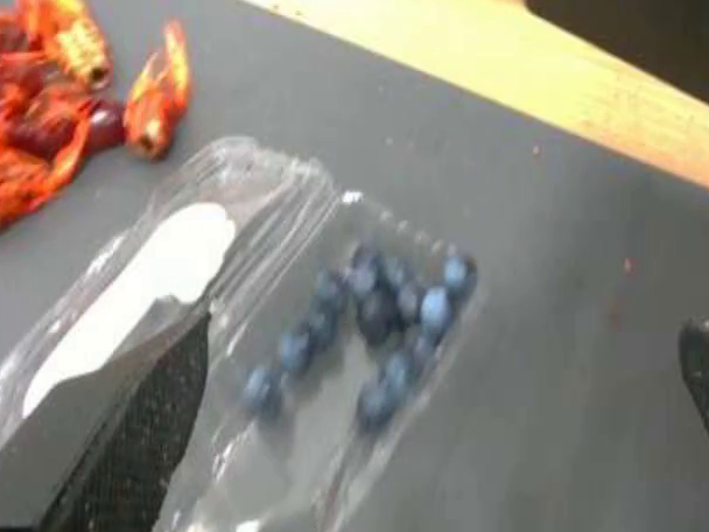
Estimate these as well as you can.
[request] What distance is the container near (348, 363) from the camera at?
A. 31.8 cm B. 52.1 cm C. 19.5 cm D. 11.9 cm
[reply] A. 31.8 cm
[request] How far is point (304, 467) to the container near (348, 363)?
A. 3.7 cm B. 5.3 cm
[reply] B. 5.3 cm
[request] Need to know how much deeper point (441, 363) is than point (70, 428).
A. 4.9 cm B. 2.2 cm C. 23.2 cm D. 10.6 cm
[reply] C. 23.2 cm
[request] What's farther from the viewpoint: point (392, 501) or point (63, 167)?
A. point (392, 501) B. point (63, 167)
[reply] B. point (63, 167)
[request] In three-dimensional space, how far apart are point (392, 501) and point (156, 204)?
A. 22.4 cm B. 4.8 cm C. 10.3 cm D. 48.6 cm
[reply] A. 22.4 cm
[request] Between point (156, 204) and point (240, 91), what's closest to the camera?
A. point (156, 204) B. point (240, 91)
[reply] A. point (156, 204)
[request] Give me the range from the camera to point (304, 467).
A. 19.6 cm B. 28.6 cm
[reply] B. 28.6 cm
